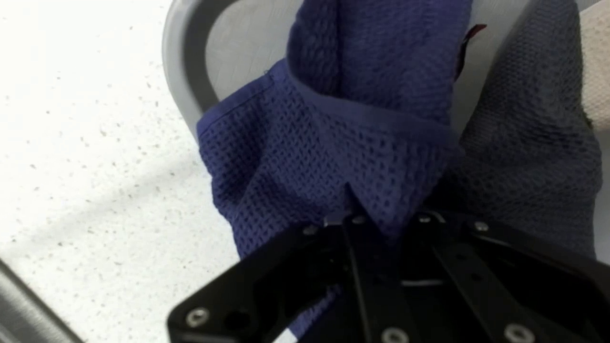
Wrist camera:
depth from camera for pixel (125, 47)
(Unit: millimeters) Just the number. 198
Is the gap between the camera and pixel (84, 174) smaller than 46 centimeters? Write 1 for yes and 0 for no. 1
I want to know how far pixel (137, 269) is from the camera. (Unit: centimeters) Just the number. 24.1
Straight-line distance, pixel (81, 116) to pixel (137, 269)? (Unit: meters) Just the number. 0.109
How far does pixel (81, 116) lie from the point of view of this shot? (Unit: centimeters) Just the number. 20.6
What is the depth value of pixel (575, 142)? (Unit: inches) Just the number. 7.8
